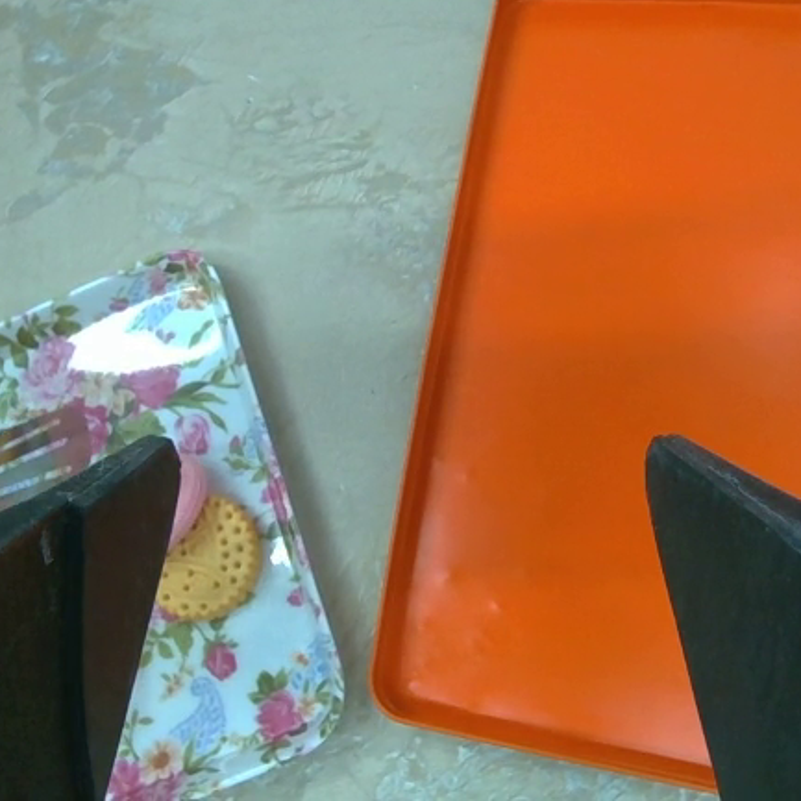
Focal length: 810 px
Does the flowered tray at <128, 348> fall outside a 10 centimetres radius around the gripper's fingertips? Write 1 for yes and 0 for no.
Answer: 1
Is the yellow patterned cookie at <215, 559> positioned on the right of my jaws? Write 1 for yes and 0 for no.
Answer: 0
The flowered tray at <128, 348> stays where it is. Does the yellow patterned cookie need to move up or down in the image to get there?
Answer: up
